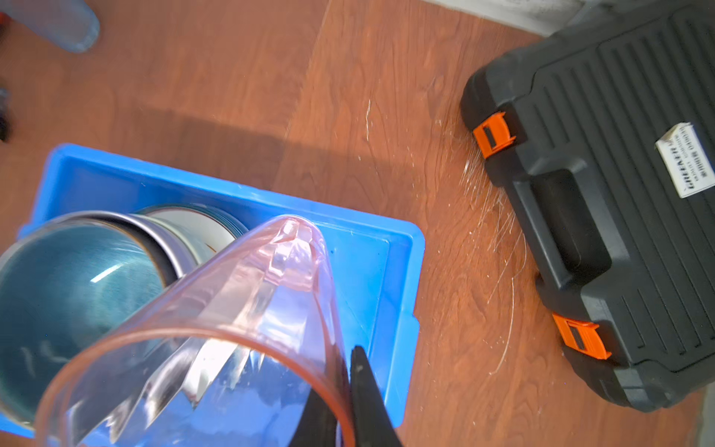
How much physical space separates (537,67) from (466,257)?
0.690 ft

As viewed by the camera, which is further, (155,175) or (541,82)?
(541,82)

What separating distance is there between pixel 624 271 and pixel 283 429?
1.102 feet

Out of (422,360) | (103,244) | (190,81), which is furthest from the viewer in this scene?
(190,81)

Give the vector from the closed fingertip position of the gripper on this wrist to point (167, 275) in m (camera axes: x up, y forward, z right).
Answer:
(0.010, 0.094, -0.131)

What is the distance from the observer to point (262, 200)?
0.232 metres

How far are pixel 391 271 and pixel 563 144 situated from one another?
0.215 metres

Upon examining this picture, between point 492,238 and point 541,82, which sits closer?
point 541,82

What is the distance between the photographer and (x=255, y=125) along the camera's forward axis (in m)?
0.342

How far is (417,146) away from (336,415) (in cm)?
32.1

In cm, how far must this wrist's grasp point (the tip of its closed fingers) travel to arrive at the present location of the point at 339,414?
2.9

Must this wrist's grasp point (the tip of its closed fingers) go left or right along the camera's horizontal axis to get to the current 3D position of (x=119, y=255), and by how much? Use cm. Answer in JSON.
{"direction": "left", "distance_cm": 20.8}

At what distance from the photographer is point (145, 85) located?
13.71 inches

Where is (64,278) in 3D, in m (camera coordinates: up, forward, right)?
(-0.049, 0.219, -0.243)

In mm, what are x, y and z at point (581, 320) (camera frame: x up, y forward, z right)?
(-100, 260, 249)

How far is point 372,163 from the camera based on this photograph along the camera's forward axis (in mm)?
336

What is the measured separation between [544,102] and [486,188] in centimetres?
10.6

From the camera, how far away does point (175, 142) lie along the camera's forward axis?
0.341 m

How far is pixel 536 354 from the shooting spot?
31.4 centimetres

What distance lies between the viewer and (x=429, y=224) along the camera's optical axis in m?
0.328

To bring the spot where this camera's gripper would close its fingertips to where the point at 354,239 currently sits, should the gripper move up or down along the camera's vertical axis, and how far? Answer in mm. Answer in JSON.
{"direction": "up", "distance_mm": 25}

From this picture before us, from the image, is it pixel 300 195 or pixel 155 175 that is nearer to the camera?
pixel 155 175

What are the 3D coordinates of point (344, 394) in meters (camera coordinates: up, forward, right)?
(-0.047, 0.071, 0.000)

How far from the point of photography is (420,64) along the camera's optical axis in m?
0.348

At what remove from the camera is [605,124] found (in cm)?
25.6

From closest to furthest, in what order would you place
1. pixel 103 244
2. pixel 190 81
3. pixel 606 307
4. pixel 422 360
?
pixel 103 244 → pixel 606 307 → pixel 422 360 → pixel 190 81

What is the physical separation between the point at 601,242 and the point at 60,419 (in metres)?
0.389
